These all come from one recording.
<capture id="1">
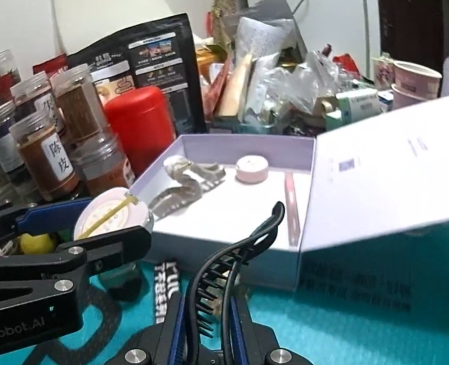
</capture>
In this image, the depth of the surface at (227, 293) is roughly 11.3 cm.
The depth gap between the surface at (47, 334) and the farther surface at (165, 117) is 35.5 cm.
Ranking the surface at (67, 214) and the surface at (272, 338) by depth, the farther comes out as the surface at (67, 214).
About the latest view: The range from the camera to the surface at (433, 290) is 21.6 cm.
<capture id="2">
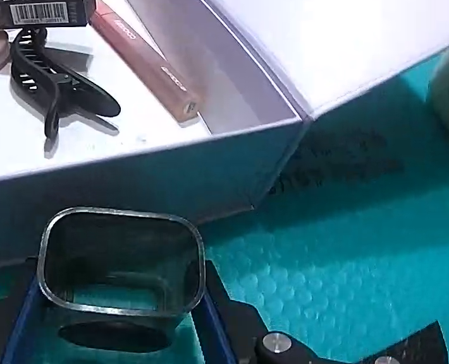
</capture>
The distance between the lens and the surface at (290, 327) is 15.3 cm.
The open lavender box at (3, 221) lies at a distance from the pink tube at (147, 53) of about 13.7 cm.
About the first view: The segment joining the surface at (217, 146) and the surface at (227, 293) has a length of 35.8 cm.
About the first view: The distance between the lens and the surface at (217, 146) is 45.4 cm.
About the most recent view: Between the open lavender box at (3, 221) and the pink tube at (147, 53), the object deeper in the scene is the pink tube.
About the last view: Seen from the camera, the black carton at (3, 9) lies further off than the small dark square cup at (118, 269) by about 3.5 cm.
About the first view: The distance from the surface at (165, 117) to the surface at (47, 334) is 38.9 cm.
